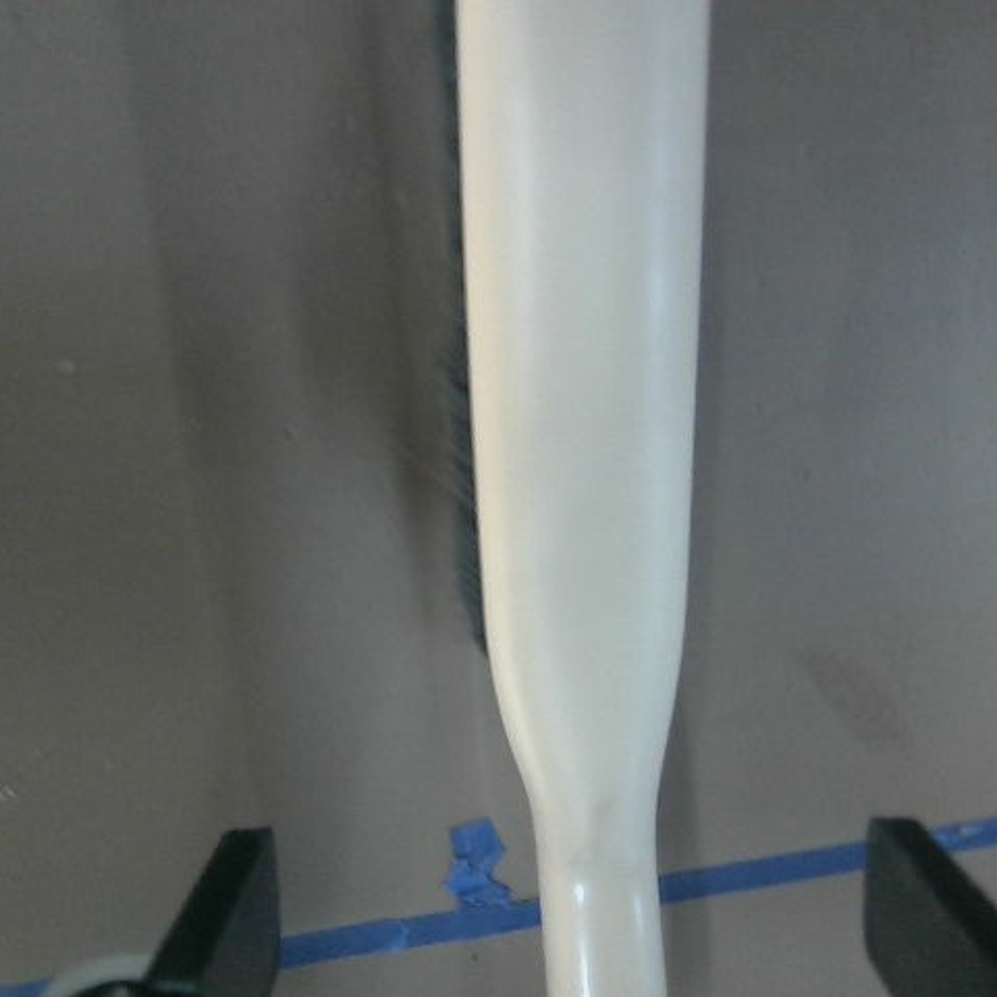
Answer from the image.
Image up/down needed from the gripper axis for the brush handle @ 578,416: up
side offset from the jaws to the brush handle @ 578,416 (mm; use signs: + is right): +2
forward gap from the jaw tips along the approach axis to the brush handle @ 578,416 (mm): 7
